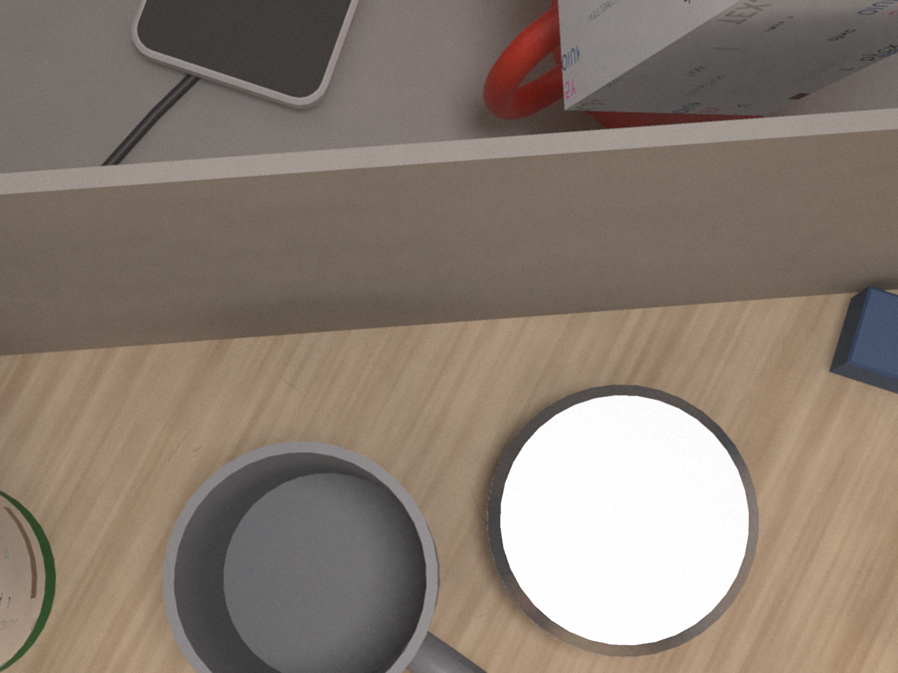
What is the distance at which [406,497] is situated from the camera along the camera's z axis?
0.443 m

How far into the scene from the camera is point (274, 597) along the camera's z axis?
1.758ft

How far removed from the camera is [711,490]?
510mm

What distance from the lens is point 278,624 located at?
53.5cm

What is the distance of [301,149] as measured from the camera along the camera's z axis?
558mm

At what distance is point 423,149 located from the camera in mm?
335

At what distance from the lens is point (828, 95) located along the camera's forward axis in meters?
0.561

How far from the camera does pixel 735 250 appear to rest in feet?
1.508

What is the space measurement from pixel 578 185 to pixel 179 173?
8.9 centimetres

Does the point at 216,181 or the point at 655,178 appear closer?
the point at 216,181

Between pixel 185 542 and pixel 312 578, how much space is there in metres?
0.094

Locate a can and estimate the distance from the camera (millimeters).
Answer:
[622,520], 508 millimeters

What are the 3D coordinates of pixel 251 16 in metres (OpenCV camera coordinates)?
(-0.066, -0.108, 0.552)

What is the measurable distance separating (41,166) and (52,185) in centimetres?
23.2

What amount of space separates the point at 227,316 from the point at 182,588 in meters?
0.092

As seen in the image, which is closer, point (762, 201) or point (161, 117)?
point (762, 201)

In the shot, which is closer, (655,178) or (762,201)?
(655,178)

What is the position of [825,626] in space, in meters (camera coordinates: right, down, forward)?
(0.124, 0.095, 0.538)
